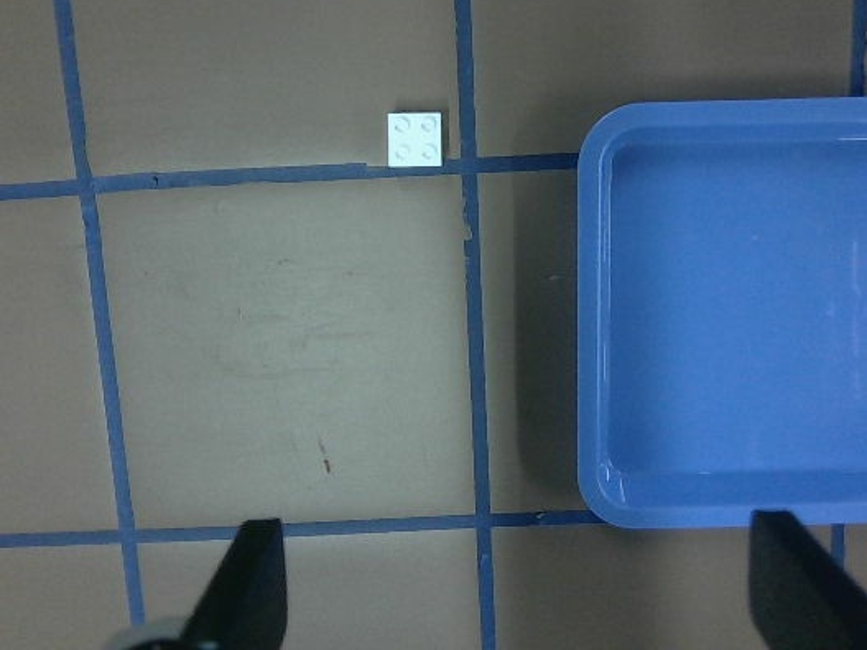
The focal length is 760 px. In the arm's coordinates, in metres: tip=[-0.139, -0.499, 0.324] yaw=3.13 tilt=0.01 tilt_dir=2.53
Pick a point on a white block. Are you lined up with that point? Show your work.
White block: pixel (412, 130)
Where the gripper would land: (472, 287)
Error right in the image ≈ -0.034 m
Error up in the image ≈ 0.100 m
Image right, in the arm's axes = (cos(yaw), sin(yaw)) = (cos(3.13), sin(3.13)) = (-1.000, 0.012)
Image up, in the arm's axes = (-sin(yaw), cos(yaw)) = (-0.012, -1.000)
Move = error right × image right + error up × image up = -0.034 × (-1.000, 0.012) + 0.100 × (-0.012, -1.000) = (0.033, -0.100) m
Target = tip + move = (-0.139, -0.499) + (0.033, -0.100) = (-0.106, -0.599) m
Distance to move = √(0.033² + (-0.100)²) = 0.105 m
Lined up (within 0.02 m)? 0.105 ≥ 0.02, so no
